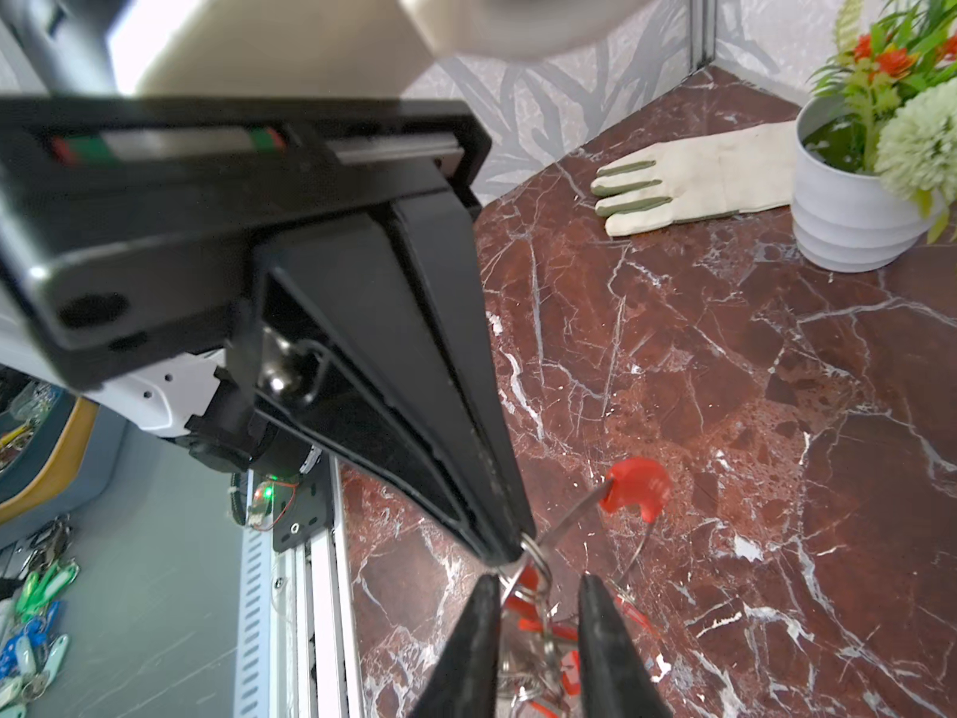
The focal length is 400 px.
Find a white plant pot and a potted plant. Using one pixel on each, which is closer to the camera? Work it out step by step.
White plant pot: at (853, 225), depth ≈ 33.3 cm
Potted plant: at (909, 130), depth ≈ 25.0 cm
Depths: 25.0 < 33.3
Closer: potted plant
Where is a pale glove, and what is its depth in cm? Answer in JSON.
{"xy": [718, 175], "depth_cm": 49.2}
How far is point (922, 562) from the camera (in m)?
0.272
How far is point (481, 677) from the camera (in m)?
0.065
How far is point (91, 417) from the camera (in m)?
0.597
